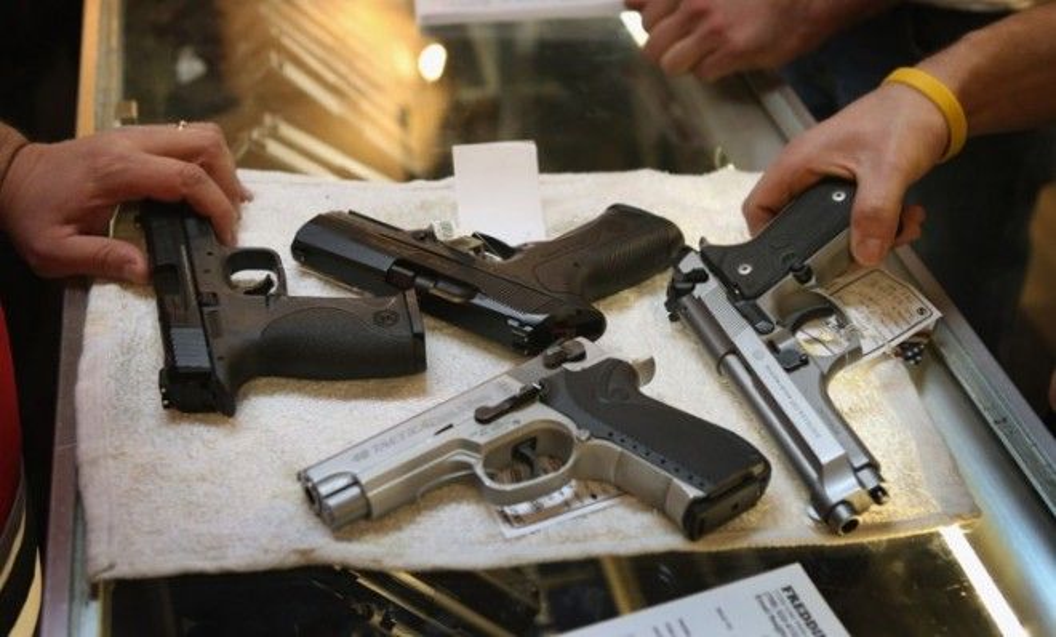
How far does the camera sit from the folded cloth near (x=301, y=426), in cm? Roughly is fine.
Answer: The folded cloth near (x=301, y=426) sits about 82 cm away.
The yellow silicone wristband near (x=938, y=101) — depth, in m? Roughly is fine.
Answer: It's roughly 0.91 m from the lens.
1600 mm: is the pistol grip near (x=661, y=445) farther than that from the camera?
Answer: no
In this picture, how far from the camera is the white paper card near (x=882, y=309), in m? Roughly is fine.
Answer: Somewhere near 0.89 m.
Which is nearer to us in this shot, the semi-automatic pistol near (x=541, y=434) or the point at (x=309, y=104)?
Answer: Should be the semi-automatic pistol near (x=541, y=434).
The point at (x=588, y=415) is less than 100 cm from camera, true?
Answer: yes
